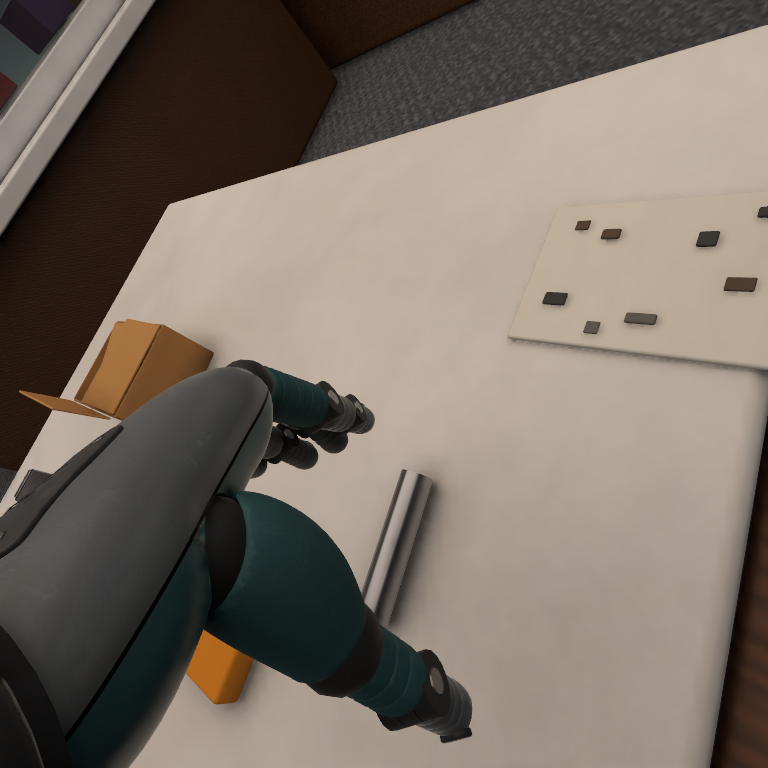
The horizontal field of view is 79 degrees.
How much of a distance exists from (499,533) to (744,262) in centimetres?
23.8

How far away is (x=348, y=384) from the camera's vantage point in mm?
473

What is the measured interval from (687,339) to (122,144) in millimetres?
2420

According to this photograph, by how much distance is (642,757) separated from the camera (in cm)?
23.6

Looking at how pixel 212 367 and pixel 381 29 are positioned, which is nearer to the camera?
pixel 212 367

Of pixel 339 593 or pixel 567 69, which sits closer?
pixel 339 593

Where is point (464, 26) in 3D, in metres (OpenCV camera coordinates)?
(0.400, -1.775, 2.319)

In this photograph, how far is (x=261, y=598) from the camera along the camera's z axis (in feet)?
0.298

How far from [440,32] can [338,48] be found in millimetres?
757

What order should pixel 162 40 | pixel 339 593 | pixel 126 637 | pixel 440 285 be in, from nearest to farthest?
pixel 126 637, pixel 339 593, pixel 440 285, pixel 162 40

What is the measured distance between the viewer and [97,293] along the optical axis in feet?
6.679

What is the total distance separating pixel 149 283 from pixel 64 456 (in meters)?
0.352

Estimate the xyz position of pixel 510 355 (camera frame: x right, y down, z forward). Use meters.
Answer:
(0.102, -0.023, 0.378)

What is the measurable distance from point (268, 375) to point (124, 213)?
7.740 feet

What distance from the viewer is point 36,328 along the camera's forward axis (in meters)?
1.887

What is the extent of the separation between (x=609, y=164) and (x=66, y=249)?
2180mm

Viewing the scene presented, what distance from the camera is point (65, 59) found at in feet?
6.171

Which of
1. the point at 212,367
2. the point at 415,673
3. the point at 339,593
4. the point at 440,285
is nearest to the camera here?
the point at 339,593

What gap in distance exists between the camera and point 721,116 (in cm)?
35.9

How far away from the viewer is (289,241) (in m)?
0.665

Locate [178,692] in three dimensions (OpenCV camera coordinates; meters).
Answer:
(-0.190, 0.285, 0.432)

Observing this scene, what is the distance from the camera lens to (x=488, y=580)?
31.5cm
